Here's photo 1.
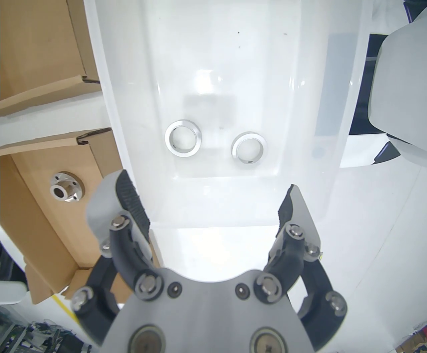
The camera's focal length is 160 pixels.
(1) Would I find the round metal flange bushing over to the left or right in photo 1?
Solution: left
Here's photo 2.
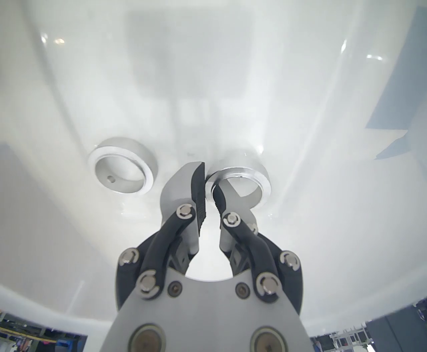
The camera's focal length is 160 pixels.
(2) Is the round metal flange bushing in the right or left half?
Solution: left
